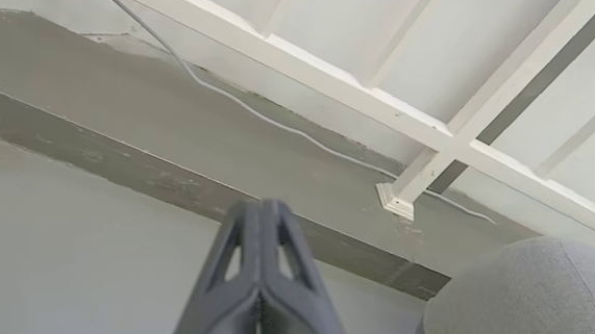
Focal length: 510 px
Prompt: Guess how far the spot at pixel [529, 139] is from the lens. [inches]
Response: The camera is 44.2 inches from the spot at pixel [529, 139].

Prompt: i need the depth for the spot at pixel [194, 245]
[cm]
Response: I'd say 71.9 centimeters.

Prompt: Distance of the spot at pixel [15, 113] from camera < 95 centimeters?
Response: Yes.

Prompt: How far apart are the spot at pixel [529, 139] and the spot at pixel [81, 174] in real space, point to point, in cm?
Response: Roughly 90.1 centimeters in a straight line.

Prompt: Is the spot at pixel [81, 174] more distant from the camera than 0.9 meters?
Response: No.

